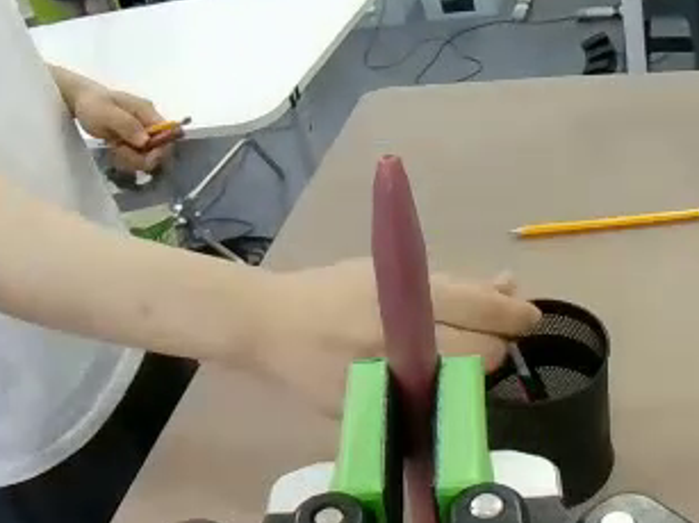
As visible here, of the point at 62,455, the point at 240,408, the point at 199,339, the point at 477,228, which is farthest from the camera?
the point at 477,228

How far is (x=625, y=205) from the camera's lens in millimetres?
701

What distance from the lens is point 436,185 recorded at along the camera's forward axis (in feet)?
2.623

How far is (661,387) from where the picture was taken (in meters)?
0.530

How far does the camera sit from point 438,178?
810mm

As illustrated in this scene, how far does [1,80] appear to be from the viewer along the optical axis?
24.20 inches

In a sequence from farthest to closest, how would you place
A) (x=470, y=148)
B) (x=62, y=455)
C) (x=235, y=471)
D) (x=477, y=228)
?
1. (x=470, y=148)
2. (x=477, y=228)
3. (x=62, y=455)
4. (x=235, y=471)

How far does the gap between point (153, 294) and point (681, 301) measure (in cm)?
39.0

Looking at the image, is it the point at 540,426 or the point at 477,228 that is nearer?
the point at 540,426

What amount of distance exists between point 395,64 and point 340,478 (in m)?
3.467

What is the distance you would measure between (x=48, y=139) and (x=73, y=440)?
25.5cm

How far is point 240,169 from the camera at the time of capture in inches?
117.22

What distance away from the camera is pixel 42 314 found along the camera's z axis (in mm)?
437

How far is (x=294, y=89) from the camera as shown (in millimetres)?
1083

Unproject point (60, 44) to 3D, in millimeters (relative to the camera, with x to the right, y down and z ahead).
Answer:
(-598, -434, 1582)

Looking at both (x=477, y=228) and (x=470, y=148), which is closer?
(x=477, y=228)

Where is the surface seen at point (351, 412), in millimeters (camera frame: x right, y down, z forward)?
(0, 25, 136)

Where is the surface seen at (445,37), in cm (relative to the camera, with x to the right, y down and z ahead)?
(42.5, -100.5, 359.4)

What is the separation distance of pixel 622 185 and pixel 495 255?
0.482 feet

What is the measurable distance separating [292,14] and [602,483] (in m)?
1.057

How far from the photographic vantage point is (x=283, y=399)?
61.3 centimetres

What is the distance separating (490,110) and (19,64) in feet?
1.670

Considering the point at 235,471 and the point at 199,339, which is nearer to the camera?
the point at 199,339
